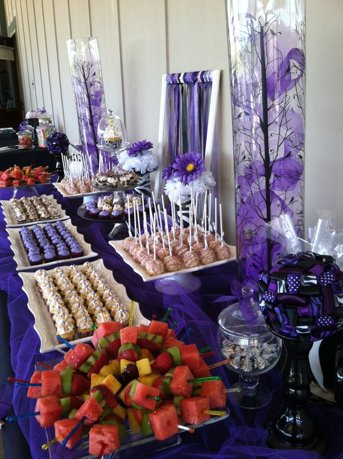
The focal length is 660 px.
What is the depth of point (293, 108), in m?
1.322
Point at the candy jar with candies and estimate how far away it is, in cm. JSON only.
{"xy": [247, 349], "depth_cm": 120.5}
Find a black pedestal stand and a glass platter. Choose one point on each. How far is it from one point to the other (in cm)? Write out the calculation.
Black pedestal stand: pixel (296, 401), depth ≈ 109.8 cm
Glass platter: pixel (127, 444), depth ≈ 108.8 cm
Gap across the image ≈ 28.7 cm
Depth gap = 109.8 − 108.8 = 1.0 cm
Distance = √(gap across the image² + depth gap²) = √(28.7² + 1.0²) = 28.7 cm
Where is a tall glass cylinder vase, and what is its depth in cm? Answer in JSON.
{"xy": [87, 91], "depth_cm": 311.8}
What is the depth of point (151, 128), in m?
3.009
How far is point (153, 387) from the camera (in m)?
1.073
